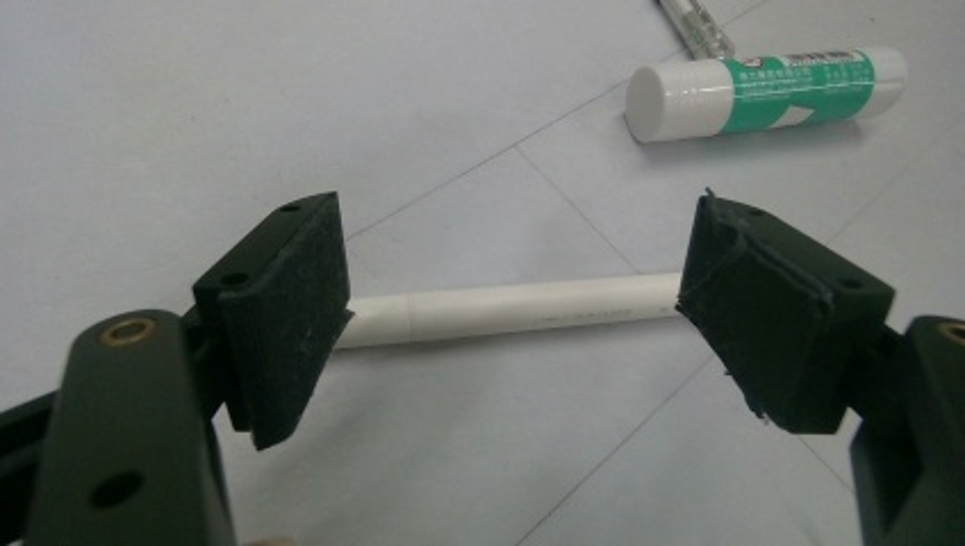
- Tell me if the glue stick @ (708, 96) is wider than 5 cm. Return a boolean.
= False
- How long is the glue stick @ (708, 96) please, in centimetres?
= 9.8
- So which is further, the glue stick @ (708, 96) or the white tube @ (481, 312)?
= glue stick
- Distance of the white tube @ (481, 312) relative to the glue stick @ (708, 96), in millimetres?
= 105
